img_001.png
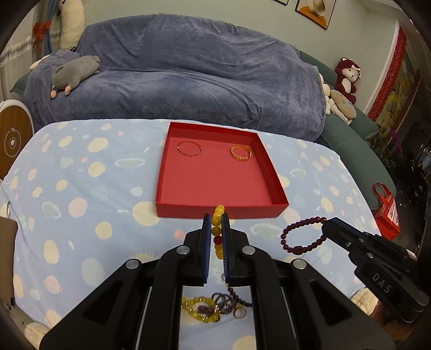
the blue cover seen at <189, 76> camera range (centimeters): 92.9
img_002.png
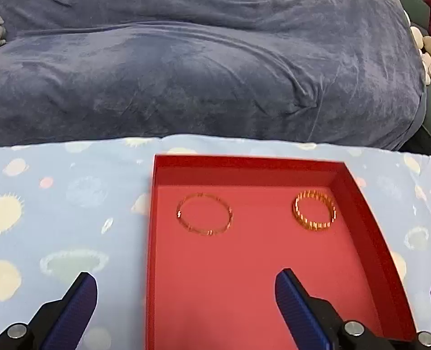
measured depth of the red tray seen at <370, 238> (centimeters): 27.3
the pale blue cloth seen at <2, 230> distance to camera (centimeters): 24.7
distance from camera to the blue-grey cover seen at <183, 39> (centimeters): 82.1
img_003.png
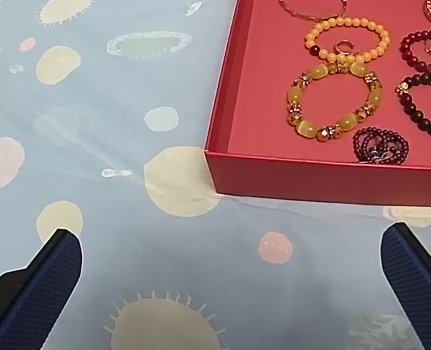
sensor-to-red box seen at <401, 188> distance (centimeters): 19.8
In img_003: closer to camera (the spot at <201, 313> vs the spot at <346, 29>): spot at <201, 313>
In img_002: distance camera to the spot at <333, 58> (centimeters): 90.1
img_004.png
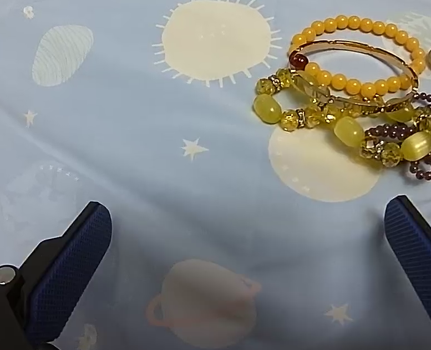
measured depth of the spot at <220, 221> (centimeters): 13.4
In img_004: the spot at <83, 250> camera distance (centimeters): 10.4
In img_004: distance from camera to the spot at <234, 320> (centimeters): 11.7
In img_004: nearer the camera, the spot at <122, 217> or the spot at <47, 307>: spot at <47, 307>
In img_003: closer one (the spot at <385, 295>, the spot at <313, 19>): spot at <385, 295>
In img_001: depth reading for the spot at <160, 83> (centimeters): 80.4
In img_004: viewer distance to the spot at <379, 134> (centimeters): 12.5
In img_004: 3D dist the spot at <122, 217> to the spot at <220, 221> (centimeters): 4.1
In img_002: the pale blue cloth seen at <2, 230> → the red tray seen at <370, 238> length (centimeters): 42.2
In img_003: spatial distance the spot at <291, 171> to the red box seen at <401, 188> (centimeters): 6.4
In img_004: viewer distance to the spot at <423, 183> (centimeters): 12.5
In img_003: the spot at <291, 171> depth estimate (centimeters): 19.7
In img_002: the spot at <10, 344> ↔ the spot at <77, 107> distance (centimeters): 75.6
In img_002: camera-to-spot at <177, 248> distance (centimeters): 27.0
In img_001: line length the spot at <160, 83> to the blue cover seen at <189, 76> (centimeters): 22.2
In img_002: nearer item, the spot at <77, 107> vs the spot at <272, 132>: spot at <77, 107>
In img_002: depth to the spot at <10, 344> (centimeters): 5.3
